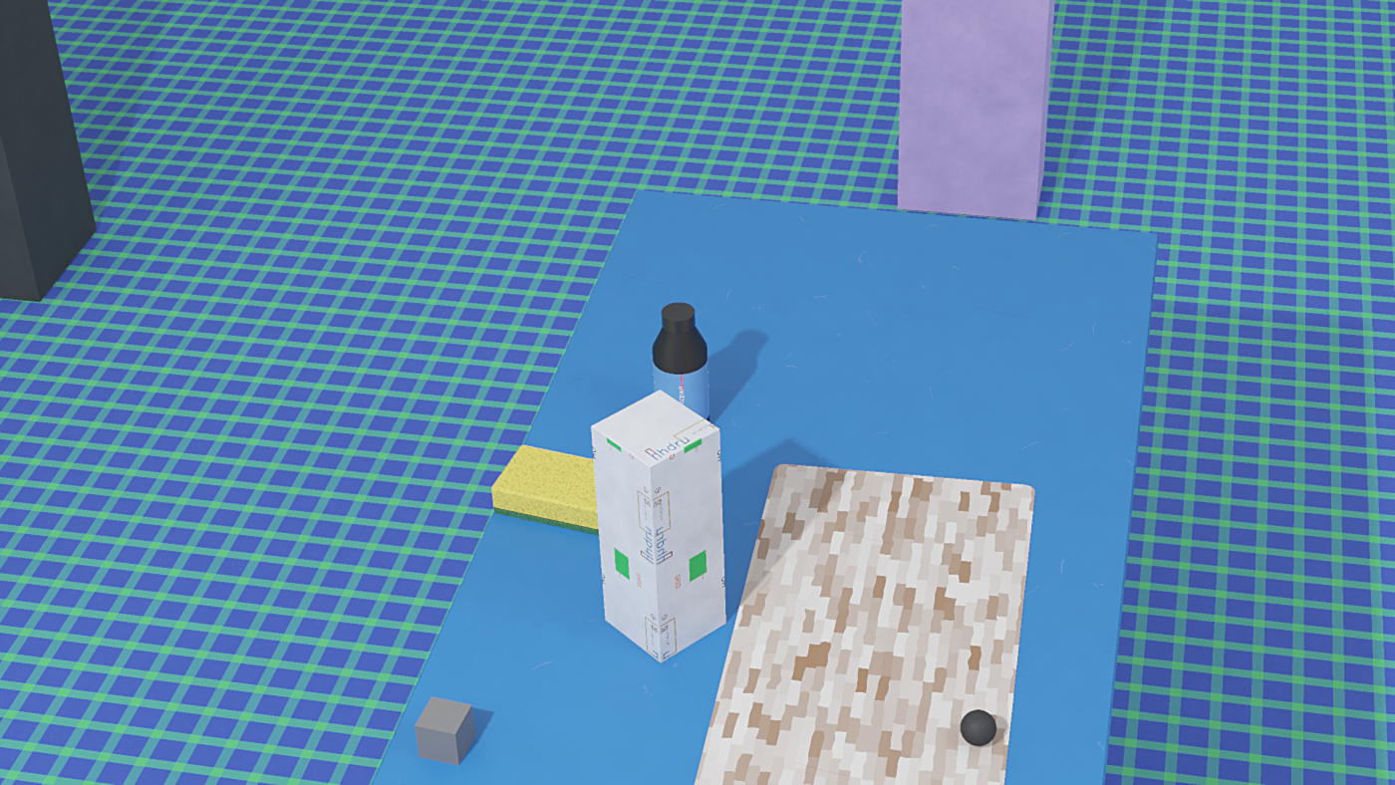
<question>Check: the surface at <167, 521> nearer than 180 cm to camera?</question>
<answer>no</answer>
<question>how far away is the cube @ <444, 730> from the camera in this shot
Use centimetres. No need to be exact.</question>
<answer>Approximately 177 cm.</answer>
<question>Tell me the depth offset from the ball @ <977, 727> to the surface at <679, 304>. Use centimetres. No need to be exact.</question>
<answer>Around 30 cm deeper.</answer>
